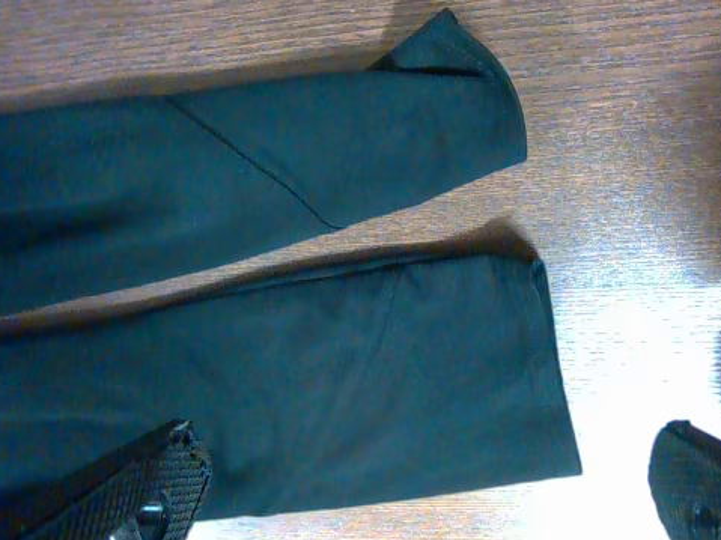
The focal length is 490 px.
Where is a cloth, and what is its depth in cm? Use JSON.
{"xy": [118, 194], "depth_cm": 23.4}
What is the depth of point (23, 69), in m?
0.227
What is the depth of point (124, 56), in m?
0.220
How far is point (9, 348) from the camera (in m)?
0.269
